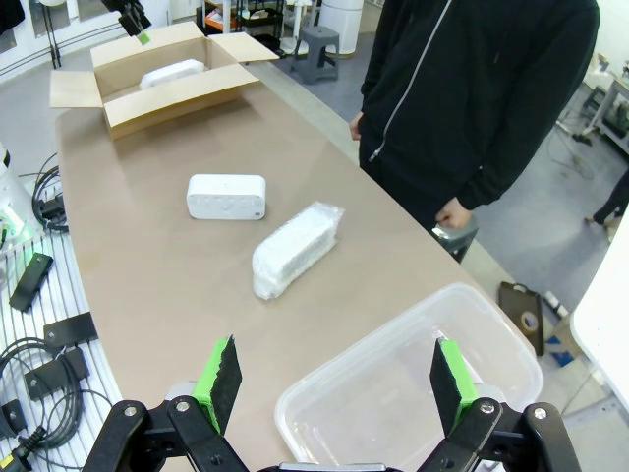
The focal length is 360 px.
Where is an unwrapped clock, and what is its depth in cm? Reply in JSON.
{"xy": [225, 196], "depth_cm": 57.9}
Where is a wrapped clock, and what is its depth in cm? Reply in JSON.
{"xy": [293, 250], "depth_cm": 51.2}
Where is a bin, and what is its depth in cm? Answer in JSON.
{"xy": [492, 335], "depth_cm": 46.2}
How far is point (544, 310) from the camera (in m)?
1.689
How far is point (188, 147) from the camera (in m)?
0.742
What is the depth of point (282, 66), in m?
2.864
